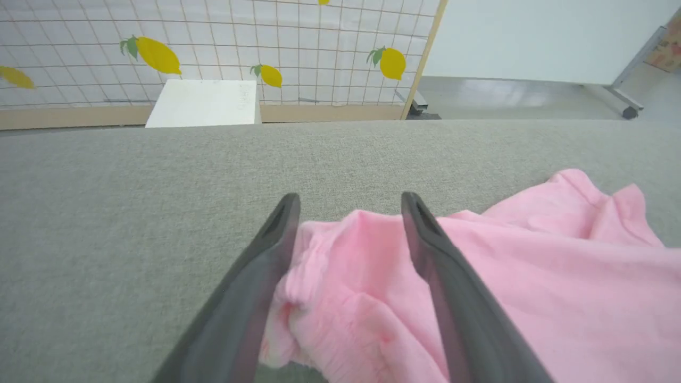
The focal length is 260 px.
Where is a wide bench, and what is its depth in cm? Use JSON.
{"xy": [106, 212], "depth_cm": 17.3}
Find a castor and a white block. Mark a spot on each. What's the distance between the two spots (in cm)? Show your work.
Castor: at (630, 111), depth ≈ 122.3 cm
White block: at (204, 103), depth ≈ 61.2 cm
Gap across the image ≈ 177.7 cm
Depth gap = 122.3 − 61.2 = 61.1 cm
Total distance = √(gap across the image² + depth gap²) = √(177.7² + 61.1²) = 187.9 cm
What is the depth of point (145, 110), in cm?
70.2
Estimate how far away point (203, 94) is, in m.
0.634
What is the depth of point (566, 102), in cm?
120.4
